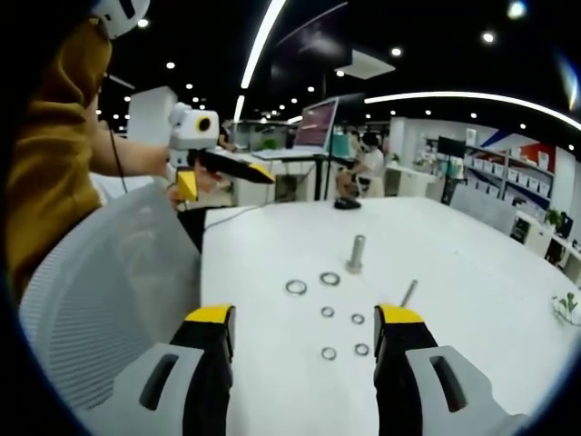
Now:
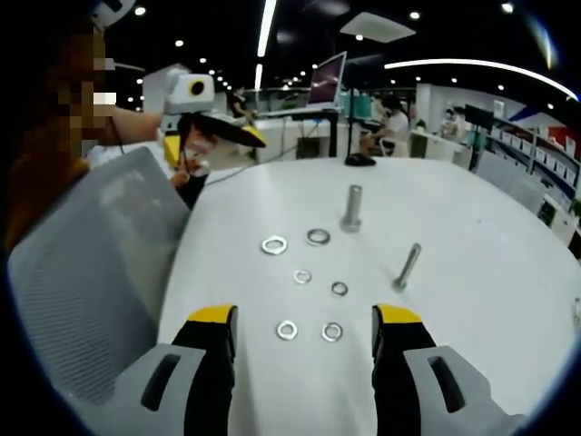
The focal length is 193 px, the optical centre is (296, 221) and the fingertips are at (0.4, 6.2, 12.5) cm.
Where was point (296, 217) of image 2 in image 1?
[305, 261]
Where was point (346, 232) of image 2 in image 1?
[351, 274]
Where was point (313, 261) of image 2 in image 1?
[328, 299]
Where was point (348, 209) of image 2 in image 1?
[353, 255]
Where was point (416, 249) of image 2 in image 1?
[414, 284]
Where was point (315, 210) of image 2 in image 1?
[320, 254]
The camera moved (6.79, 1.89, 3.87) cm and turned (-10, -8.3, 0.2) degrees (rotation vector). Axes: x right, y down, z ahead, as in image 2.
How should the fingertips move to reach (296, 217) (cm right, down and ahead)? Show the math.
In image 1: (305, 261)
Lens distortion: small
Without the rotation = (305, 261) rotated by (10, 8.3, -0.2) degrees = (333, 227)
Shift in x = 333 - 296 = 37 px
Pixels from centre = 333 - 296 = 37 px
Depth = (focal length × move right - pixels from centre × move ahead) / shift = (193 × 6.79 - 37 × 3.87) / 37 = (1310.47 - 143.19) / 37 = 1167.28 / 37 = 31.5 cm
Right of the camera = (x - centre x) × depth / focal length = (296 - 296) × 31.5 / 193 = 0.0 cm
Down from the camera = (y - centre y) × depth / focal length = (217 - 221) × 31.5 / 193 = -0.7 cm
From the fingertips = (right, down, depth) - fingertips = (0.0, -0.7, 31.5) - (0.4, 6.2, 12.5) = (-0.4, -6.9, 19.0) cm
Between the fingers? no
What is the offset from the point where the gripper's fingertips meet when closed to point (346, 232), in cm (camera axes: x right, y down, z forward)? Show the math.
In image 1: (351, 274)
Lens distortion: too large to triangulate
Estimated depth ≈ 27.2 cm
Right of the camera = (x - centre x) × depth / focal length = (346 - 296) × 27.2 / 193 = 7.0 cm
Down from the camera = (y - centre y) × depth / focal length = (232 - 221) × 27.2 / 193 = 1.6 cm
From the fingertips = (right, down, depth) - fingertips = (7.0, 1.6, 27.2) - (0.4, 6.2, 12.5) = (6.6, -4.6, 14.7) cm
Between the fingers? no
